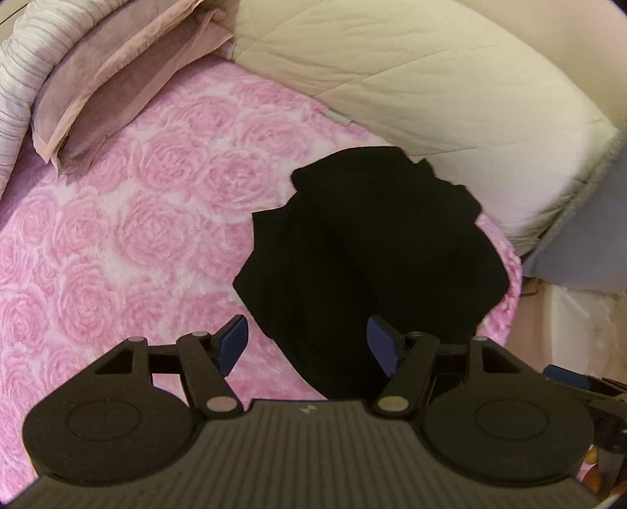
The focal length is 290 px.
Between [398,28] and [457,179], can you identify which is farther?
[457,179]

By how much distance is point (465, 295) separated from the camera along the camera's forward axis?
1.073 ft

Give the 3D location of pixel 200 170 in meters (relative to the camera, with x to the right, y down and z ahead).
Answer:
(-0.174, -0.134, 0.444)

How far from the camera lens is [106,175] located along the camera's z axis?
42.3cm

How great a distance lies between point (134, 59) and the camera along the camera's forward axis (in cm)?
37.1

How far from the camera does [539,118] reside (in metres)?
0.33

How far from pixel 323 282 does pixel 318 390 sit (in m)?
0.13

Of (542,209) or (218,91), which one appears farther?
(218,91)

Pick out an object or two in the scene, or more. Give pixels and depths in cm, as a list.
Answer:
- pink bed (118, 235): 38.6 cm

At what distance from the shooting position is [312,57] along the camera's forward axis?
18.13 inches

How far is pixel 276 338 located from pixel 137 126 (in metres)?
0.46

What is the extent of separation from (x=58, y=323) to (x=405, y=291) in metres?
0.49

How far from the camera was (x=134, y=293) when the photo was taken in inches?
14.07

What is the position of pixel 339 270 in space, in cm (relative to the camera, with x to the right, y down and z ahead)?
(3.9, 2.2, 35.8)

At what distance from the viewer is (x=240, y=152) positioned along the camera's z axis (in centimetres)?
46.2

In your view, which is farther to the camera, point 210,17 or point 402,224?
point 210,17

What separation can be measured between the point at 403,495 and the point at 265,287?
344 mm

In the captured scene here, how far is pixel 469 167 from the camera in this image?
442mm
